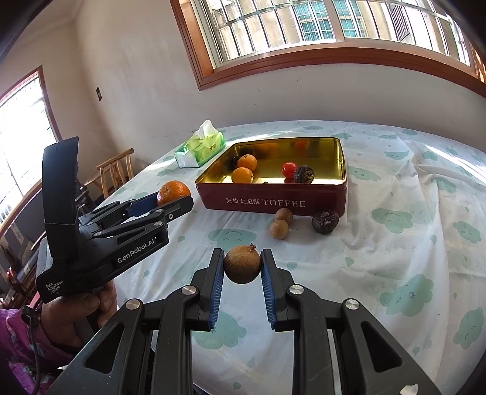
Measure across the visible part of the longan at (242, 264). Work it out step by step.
Physical span: about 2.4 cm
Edge pixels: (239, 245), (245, 283)
Apparent span = sqrt((245 - 239)^2 + (283 - 245)^2) = 38 px
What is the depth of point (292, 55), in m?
0.540
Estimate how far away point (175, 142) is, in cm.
132.6
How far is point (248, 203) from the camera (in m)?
0.277
